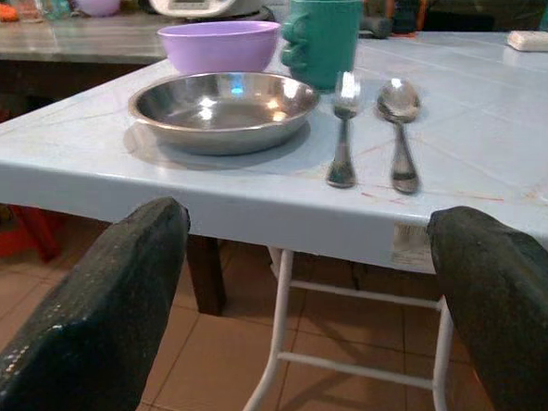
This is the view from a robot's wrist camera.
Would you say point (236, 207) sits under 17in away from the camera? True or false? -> true
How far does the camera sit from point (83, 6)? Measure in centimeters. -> 110.4cm from the camera.
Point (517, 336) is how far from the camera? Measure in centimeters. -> It's 6.5cm away.
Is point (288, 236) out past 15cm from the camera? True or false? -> true
